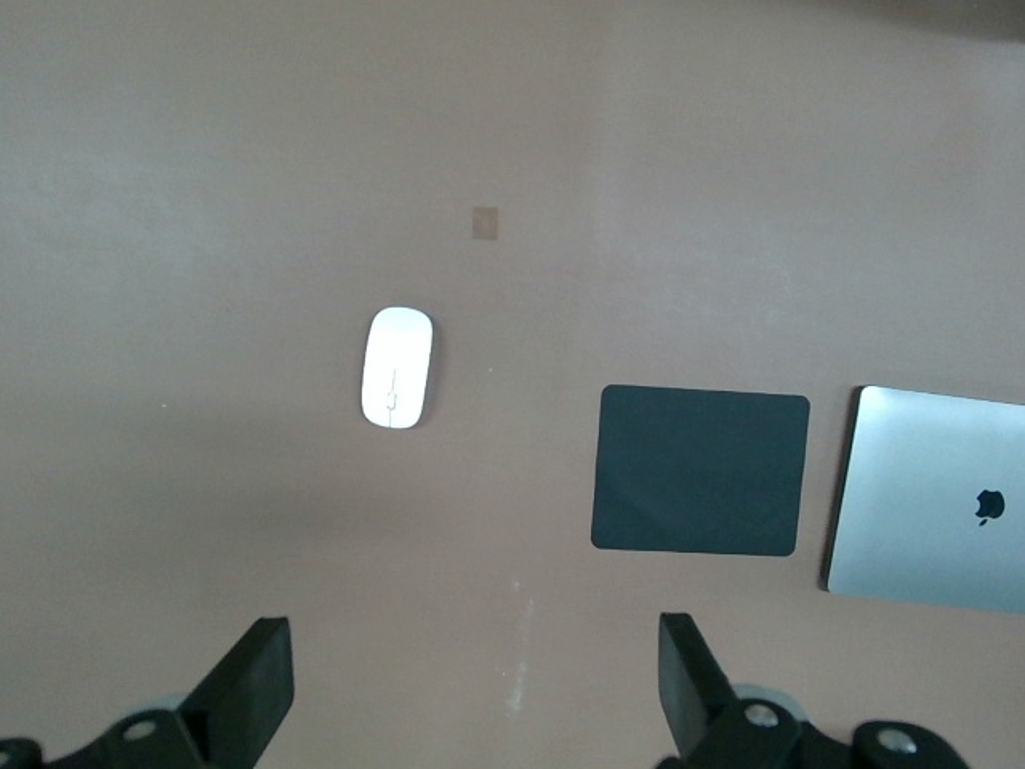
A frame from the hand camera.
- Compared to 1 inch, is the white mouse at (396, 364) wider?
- yes
